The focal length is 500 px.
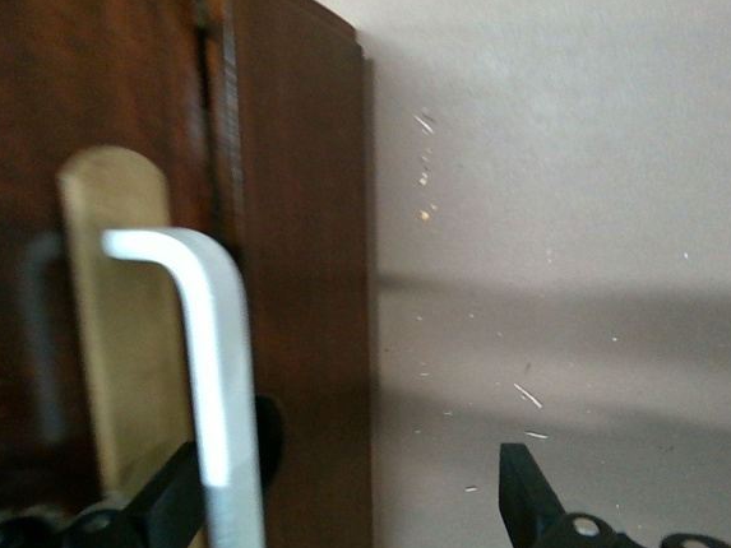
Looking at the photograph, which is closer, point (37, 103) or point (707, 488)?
point (37, 103)

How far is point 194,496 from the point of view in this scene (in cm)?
14.0

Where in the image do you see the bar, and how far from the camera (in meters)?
(227, 395), 0.122 meters

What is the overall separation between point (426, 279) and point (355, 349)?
0.172 feet

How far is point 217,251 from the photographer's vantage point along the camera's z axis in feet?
0.415

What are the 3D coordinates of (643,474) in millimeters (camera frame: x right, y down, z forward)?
(133, 96, 232)

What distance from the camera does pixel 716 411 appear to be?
8.47 inches

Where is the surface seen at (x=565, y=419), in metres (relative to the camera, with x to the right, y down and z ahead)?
(0.099, 0.073, 0.243)

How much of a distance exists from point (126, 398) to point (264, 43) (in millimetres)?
124

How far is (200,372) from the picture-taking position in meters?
0.120

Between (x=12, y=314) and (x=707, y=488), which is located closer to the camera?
(x=12, y=314)

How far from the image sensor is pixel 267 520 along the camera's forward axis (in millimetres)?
185

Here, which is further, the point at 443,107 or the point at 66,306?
the point at 443,107

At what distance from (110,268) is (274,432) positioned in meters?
0.092

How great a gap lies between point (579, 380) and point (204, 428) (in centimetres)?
18.5

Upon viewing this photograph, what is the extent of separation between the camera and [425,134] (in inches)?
9.75

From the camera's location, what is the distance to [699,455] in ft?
0.725

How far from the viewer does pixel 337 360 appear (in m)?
0.235
